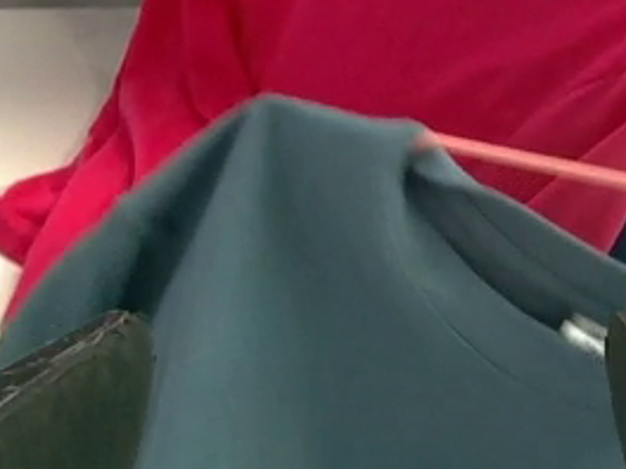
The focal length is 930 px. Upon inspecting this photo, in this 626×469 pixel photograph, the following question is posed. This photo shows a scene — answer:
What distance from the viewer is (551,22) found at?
465mm

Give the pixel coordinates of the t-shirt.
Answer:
[359, 453]

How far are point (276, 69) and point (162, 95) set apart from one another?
9.4 cm

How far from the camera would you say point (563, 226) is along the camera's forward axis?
1.518 feet

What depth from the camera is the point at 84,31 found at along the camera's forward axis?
76.8 cm

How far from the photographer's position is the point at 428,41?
53.1 cm

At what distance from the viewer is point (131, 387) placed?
0.477 ft

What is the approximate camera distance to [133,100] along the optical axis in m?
0.684

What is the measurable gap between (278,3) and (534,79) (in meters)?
0.226

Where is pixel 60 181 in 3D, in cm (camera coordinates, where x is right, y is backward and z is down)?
(-16.2, -62.3, -3.5)

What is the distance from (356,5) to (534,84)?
14.7cm

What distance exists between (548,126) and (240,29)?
28.2 centimetres

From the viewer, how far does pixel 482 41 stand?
0.500 metres

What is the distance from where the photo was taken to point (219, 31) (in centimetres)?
67.2

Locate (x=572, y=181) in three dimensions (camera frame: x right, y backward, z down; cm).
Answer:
(13.0, -45.5, -2.7)
